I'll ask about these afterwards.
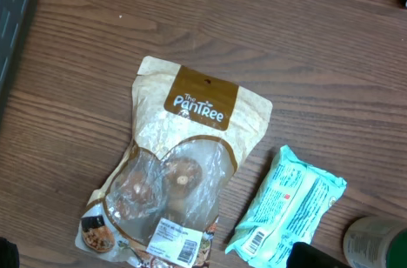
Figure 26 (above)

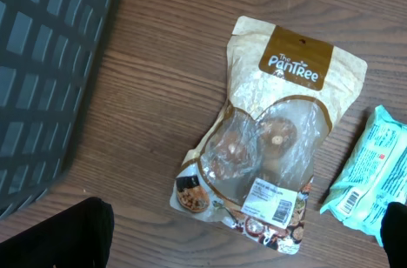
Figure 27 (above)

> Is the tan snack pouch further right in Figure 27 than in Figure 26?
yes
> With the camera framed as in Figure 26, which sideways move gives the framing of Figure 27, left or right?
left
